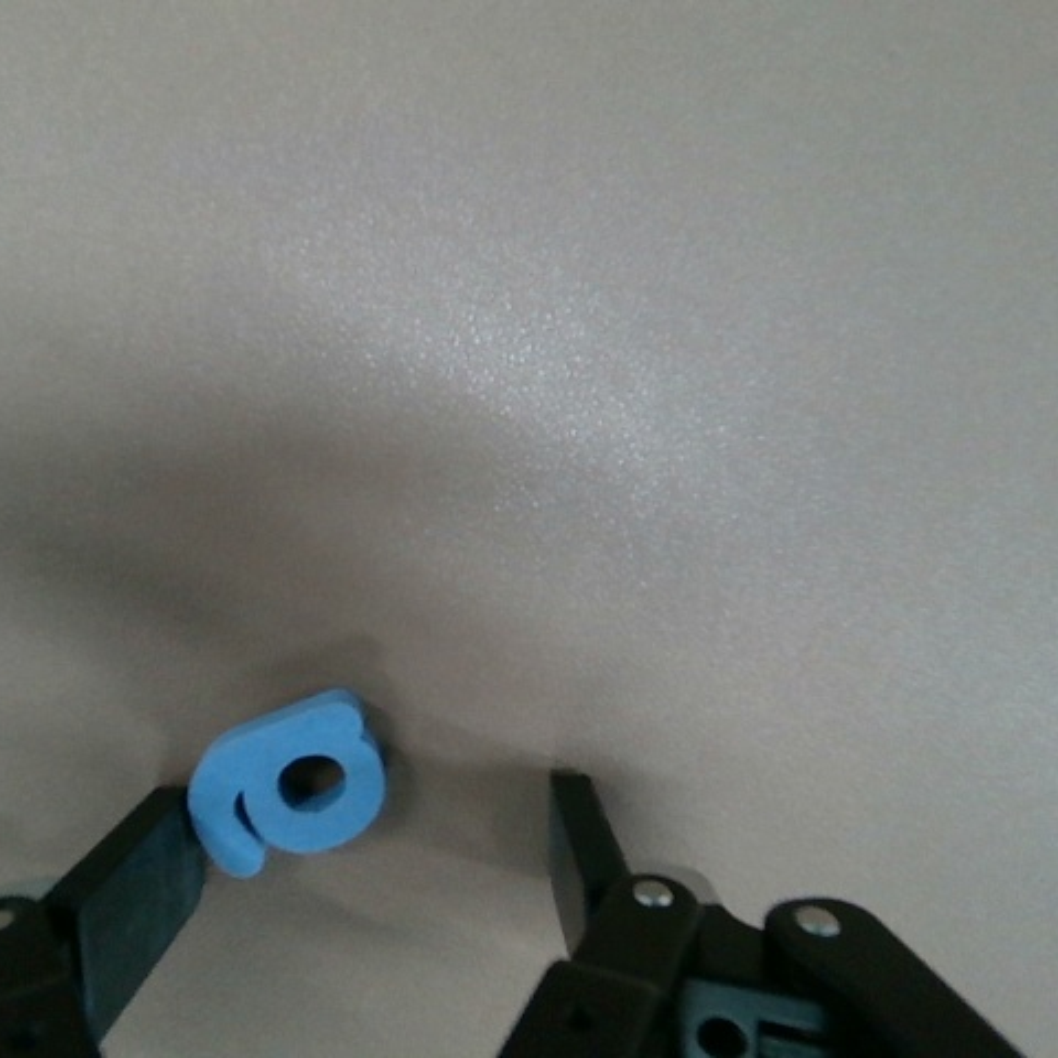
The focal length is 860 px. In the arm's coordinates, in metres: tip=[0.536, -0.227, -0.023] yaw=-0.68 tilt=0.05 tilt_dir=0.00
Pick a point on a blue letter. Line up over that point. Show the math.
Blue letter: pixel (289, 783)
Going straight down, the gripper lands at: (372, 842)
Gap right in the image ≈ -0.013 m
Gap up in the image ≈ 0.019 m
Image right, in the arm's axes = (cos(yaw), sin(yaw)) = (cos(-0.68), sin(-0.68)) = (0.778, -0.629)
Image up, in the arm's axes = (-sin(yaw), cos(yaw)) = (0.629, 0.778)
Move = gap right × image right + gap up × image up = -0.013 × (0.778, -0.629) + 0.019 × (0.629, 0.778) = (0.002, 0.023) m
Target = tip + move = (0.536, -0.227) + (0.002, 0.023) = (0.538, -0.204) m
Distance to move = √(0.002² + 0.023²) = 0.023 m
Lined up to begin with (within 0.02 m)? 0.023 ≥ 0.02, so no
